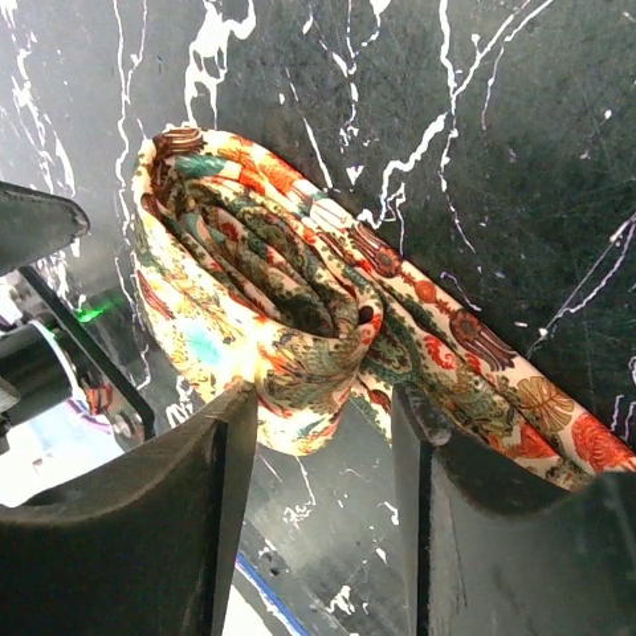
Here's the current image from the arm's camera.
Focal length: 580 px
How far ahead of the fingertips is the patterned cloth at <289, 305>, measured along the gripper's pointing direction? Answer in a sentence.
Measured along the approach axis, the fingertips are short of the patterned cloth at <289, 305> by 0.7 in.
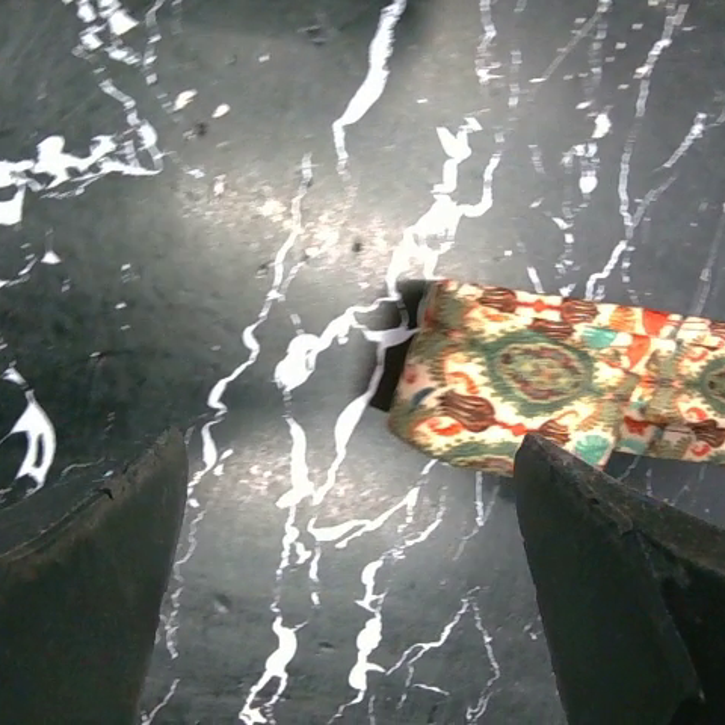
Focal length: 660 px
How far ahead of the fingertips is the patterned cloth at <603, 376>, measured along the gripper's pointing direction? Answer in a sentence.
Measured along the approach axis, the fingertips are short of the patterned cloth at <603, 376> by 2.1 in.
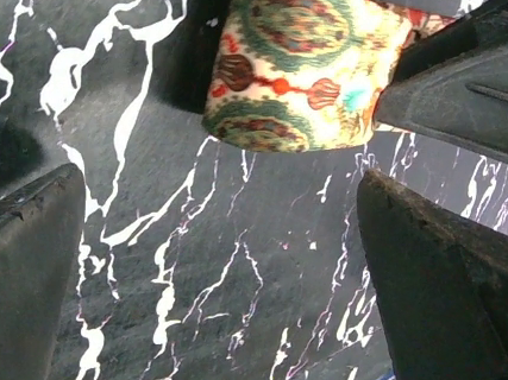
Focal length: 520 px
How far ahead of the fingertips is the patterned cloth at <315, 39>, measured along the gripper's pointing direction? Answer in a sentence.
Measured along the approach axis, the fingertips are short of the patterned cloth at <315, 39> by 1.6 in.
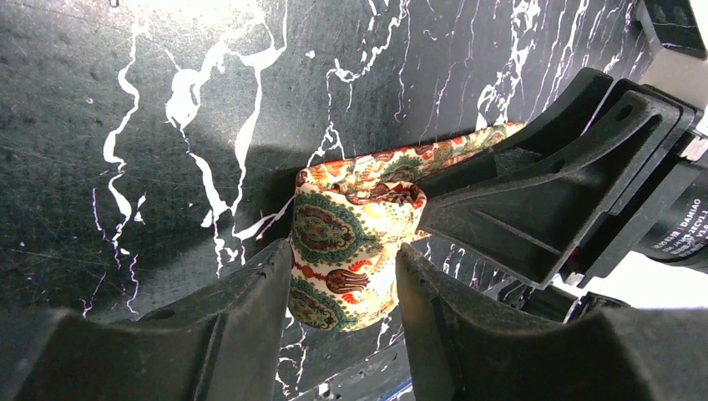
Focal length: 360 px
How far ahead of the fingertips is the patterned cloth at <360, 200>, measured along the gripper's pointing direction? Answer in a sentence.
Measured along the approach axis, the fingertips are short of the patterned cloth at <360, 200> by 0.6 in.
